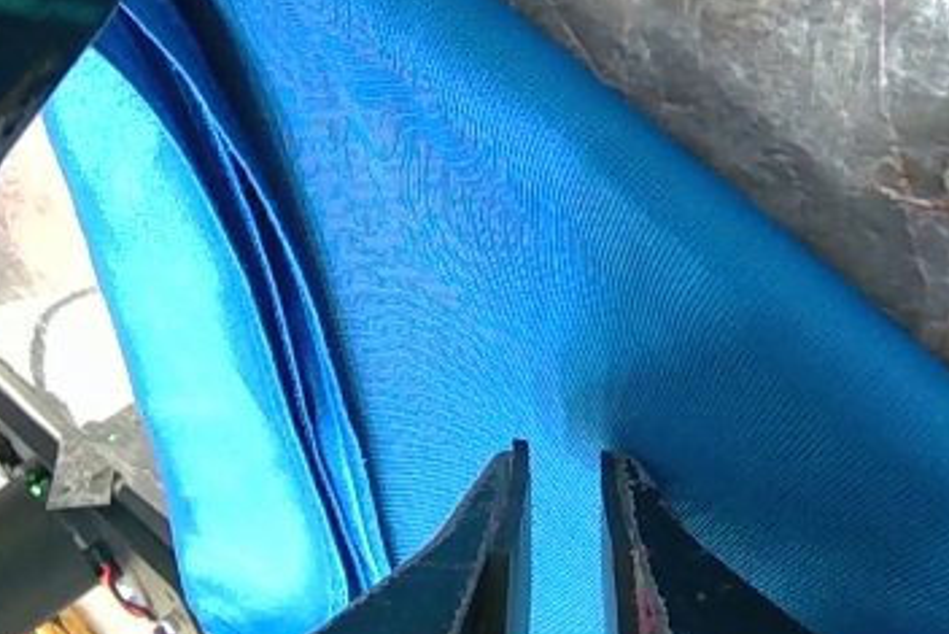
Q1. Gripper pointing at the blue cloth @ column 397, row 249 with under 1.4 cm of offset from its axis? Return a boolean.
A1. False

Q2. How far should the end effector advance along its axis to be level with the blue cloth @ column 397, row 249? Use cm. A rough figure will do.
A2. 3 cm.

